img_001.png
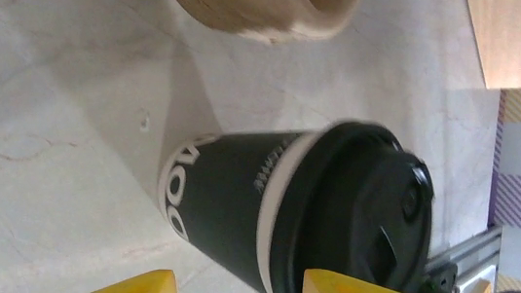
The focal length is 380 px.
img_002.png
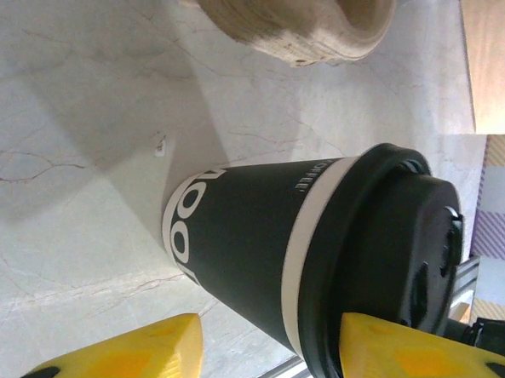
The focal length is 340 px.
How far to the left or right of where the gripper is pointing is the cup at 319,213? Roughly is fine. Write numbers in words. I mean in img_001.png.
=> Right: three centimetres
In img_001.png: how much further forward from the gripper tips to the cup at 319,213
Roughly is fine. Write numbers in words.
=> Four centimetres
